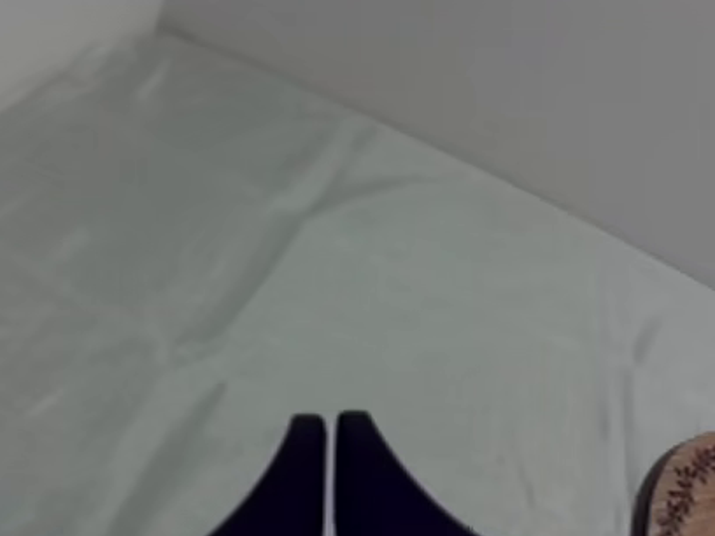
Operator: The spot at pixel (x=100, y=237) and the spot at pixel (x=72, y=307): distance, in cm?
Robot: ~7.0 cm
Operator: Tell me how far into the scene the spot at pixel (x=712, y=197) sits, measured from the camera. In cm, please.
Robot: ~62.2 cm
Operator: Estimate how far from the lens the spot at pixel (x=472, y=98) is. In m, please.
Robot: ~0.646 m
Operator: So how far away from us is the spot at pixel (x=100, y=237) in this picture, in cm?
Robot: ~42.7 cm
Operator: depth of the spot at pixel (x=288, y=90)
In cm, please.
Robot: ~66.5 cm
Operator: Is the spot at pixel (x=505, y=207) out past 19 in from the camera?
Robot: Yes
